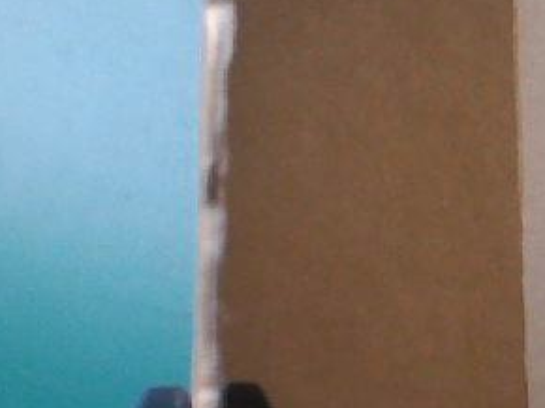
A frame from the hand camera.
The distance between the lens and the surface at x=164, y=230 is 404 mm.
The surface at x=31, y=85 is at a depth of 449 mm.
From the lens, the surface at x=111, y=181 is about 418 mm away.
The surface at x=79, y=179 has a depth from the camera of 425 mm.
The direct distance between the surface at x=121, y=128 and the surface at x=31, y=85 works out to 60 mm.
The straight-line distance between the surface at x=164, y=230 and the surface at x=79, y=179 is 52 mm.
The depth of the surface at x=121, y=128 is 423 mm.
